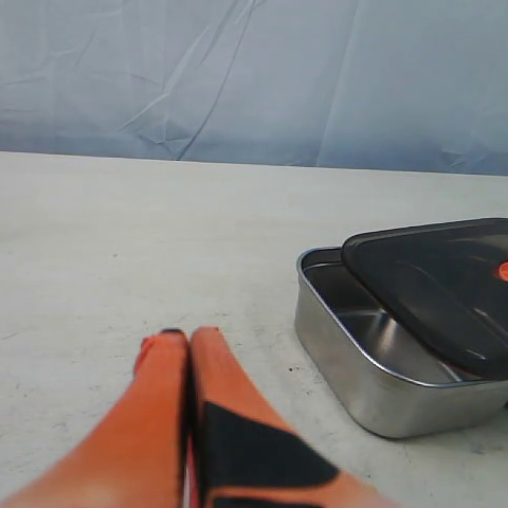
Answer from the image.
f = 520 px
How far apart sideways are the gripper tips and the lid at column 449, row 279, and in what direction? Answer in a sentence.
Taken left-right from the claw, the lid at column 449, row 279 is located 185 mm right.
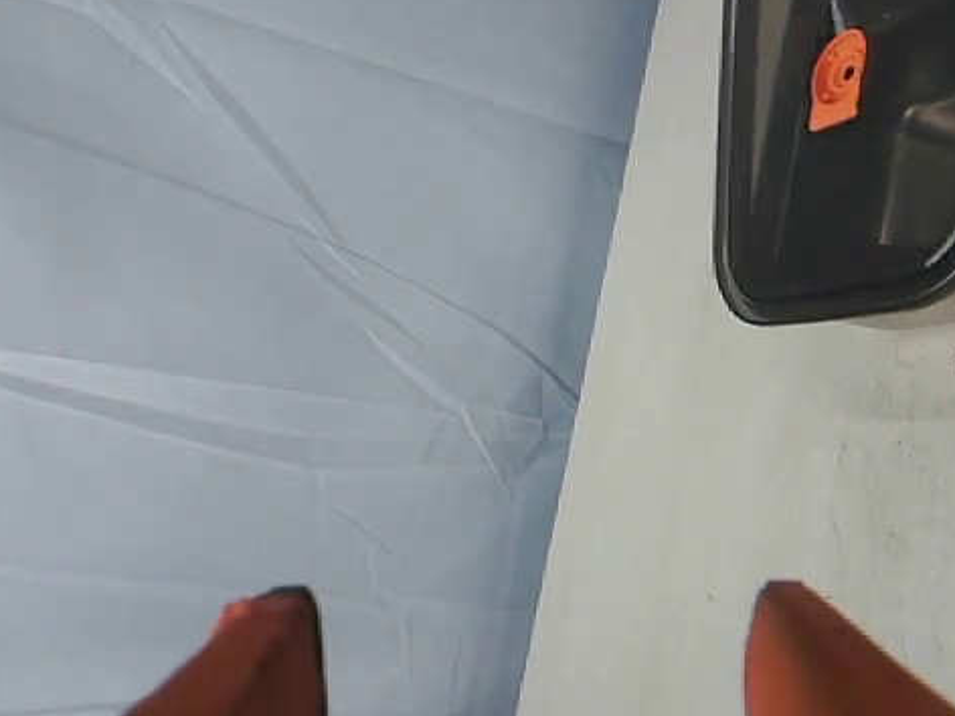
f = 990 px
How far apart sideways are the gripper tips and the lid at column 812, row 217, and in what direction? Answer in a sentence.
Taken left-right from the claw, the lid at column 812, row 217 is located 112 mm right.
